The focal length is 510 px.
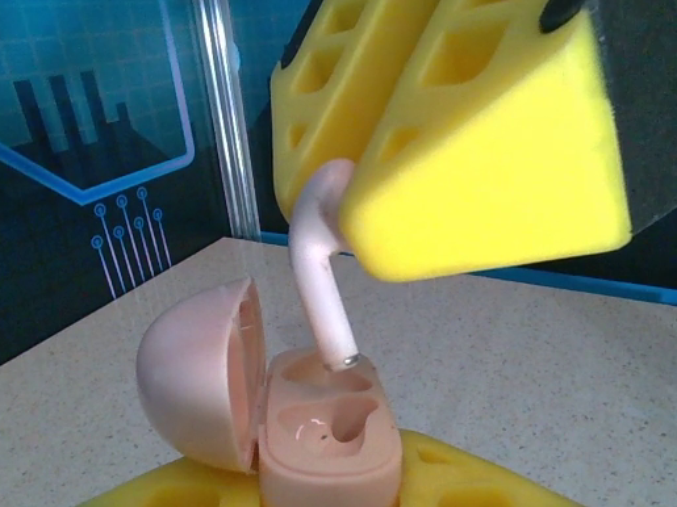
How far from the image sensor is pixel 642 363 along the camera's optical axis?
0.50 m

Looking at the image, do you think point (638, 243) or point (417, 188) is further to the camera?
point (638, 243)

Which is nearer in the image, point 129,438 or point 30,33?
point 129,438

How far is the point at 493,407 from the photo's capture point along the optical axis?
1.500 ft

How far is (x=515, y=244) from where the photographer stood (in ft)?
0.24

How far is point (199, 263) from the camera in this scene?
0.80 m

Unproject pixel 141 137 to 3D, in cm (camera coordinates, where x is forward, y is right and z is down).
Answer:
(71.9, -27.9, -16.4)

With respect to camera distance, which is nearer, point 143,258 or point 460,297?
point 460,297

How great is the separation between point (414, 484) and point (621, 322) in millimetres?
584

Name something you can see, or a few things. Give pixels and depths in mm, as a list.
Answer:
- pink earbud (320, 277): 75 mm
- open case (329, 487): 61 mm

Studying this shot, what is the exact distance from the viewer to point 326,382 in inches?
3.11

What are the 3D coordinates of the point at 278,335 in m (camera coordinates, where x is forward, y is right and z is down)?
(0.591, -0.071, 0.096)

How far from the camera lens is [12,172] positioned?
0.57 metres

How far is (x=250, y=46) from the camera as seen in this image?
79.0 cm

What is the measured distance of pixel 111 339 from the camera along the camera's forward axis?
0.61 metres

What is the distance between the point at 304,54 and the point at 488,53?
0.128 feet

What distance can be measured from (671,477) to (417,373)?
0.720ft

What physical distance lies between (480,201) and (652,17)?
0.03 meters
